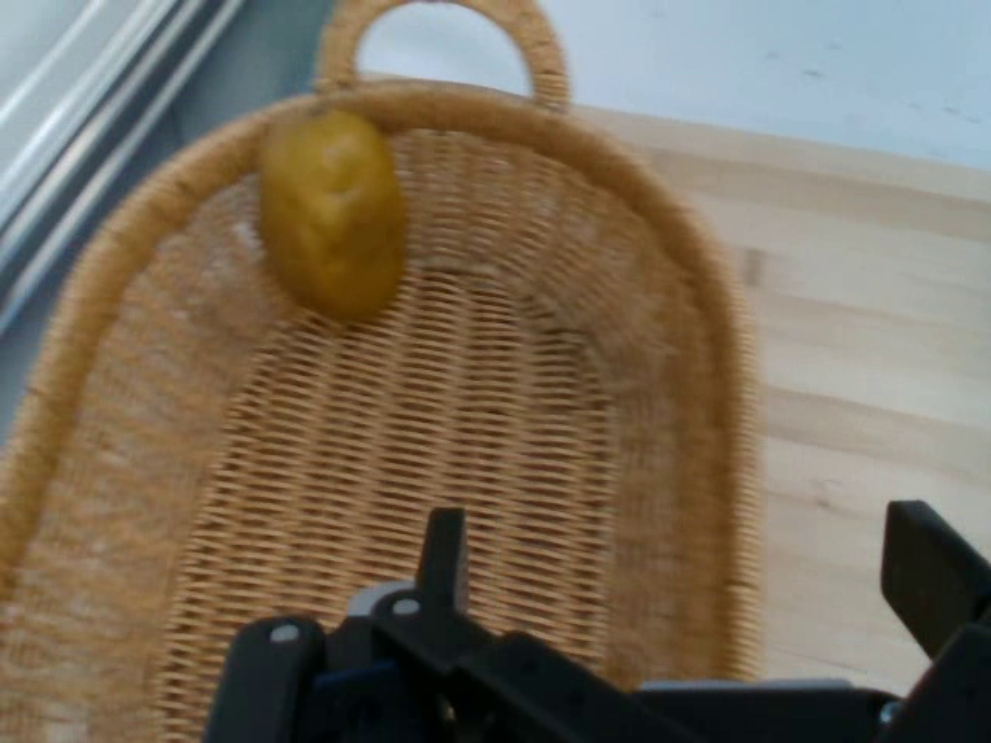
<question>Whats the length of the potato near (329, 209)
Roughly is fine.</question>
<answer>about 0.09 m</answer>
